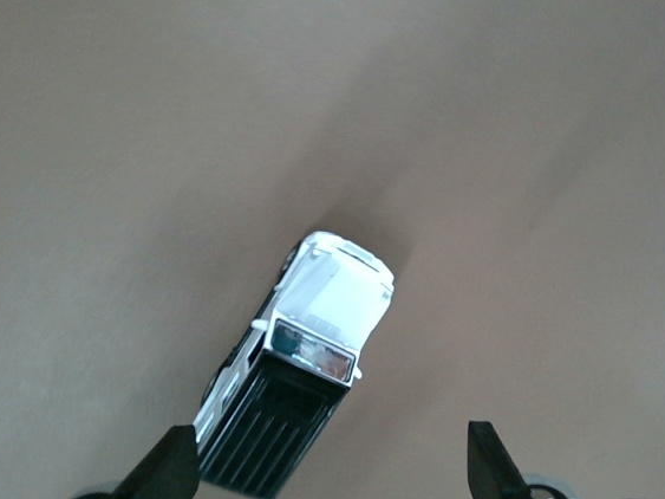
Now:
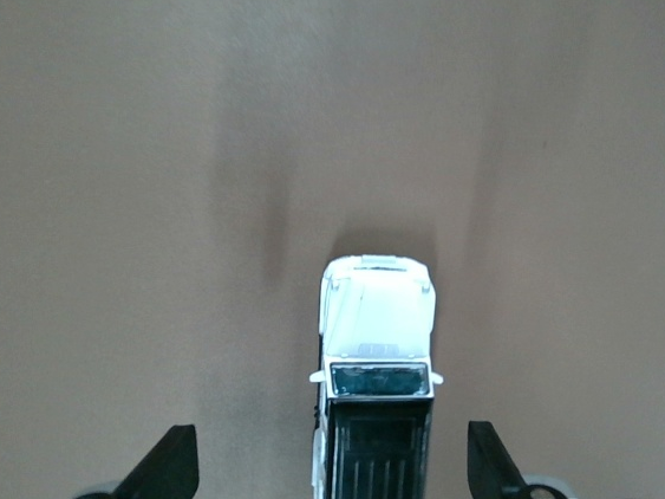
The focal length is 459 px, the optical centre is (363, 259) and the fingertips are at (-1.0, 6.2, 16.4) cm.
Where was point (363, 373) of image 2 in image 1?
[301, 340]
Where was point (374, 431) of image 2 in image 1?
[288, 394]
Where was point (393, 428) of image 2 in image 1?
[306, 398]
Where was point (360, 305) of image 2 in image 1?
[328, 282]
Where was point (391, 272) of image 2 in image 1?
[365, 267]
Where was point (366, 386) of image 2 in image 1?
[299, 352]
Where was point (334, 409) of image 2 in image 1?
[264, 360]
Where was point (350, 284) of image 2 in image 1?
[327, 259]
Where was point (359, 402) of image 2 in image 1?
[288, 363]
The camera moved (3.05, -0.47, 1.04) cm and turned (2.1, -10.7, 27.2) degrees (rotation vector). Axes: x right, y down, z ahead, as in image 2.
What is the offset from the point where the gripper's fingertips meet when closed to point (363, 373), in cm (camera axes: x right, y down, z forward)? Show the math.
In image 1: (301, 340)
Lens distortion: small
Corrected for the turn = (301, 340) rotated by (-2.1, 10.7, -27.2) degrees = (432, 356)
Parallax in x = 432 − 363 = 69 px
Pixels from centre = 432 − 363 = 69 px
Depth = (focal length × move right − pixels from centre × move ahead) / parallax = (459 × 3.05 − 69 × 1.04) / 69 = (1399.95 − 71.76) / 69 = 1328.19 / 69 = 19.2 cm
Right of the camera = (x − centre x) × depth / focal length = (363 − 363) × 19.2 / 459 = 0.0 cm
Down from the camera = (y − centre y) × depth / focal length = (373 − 259) × 19.2 / 459 = 4.8 cm
From the fingertips = (right, down, depth) − fingertips = (0.0, 4.8, 19.2) − (-1.0, 6.2, 16.4) = (1.0, -1.4, 2.8) cm
Is that point where the fingertips would close? no
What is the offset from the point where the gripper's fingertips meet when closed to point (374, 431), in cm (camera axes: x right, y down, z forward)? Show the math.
In image 1: (288, 394)
Lens distortion: small
Corrected for the turn = (288, 394) rotated by (-2.1, 10.7, -27.2) degrees = (445, 412)
Parallax in x = 445 − 374 = 71 px
Pixels from centre = 445 − 363 = 82 px
Depth = (focal length × move right − pixels from centre × move ahead) / parallax = (459 × 3.05 − 82 × 1.04) / 71 = (1399.95 − 85.28) / 71 = 1314.67 / 71 = 18.5 cm
Right of the camera = (x − centre x) × depth / focal length = (374 − 363) × 18.5 / 459 = 0.4 cm
Down from the camera = (y − centre y) × depth / focal length = (431 − 259) × 18.5 / 459 = 6.9 cm
From the fingertips = (right, down, depth) − fingertips = (0.4, 6.9, 18.5) − (-1.0, 6.2, 16.4) = (1.4, 0.7, 2.1) cm
Is that point where the fingertips would close? no
